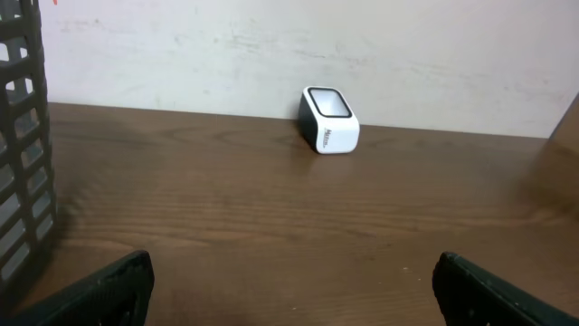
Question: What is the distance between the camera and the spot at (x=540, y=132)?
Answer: 85.0 cm

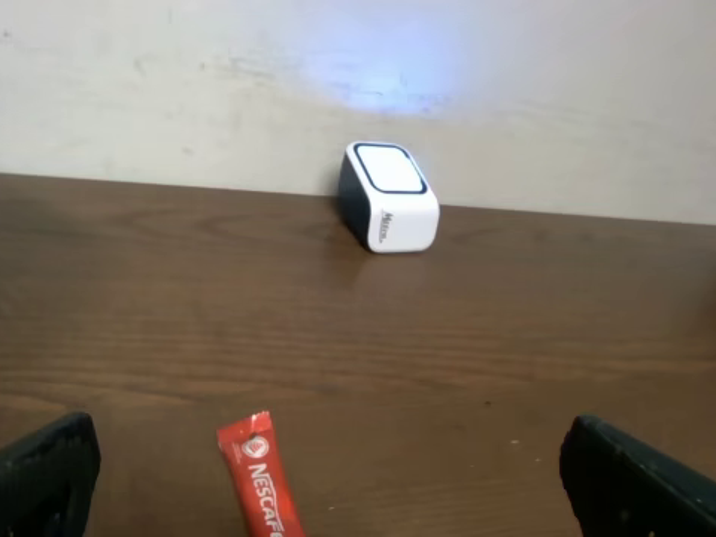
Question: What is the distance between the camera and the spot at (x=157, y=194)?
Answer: 55.1 cm

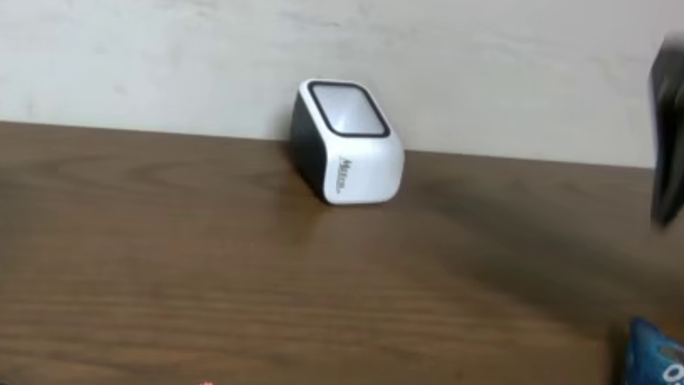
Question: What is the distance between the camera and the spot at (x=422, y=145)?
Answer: 72.2 cm

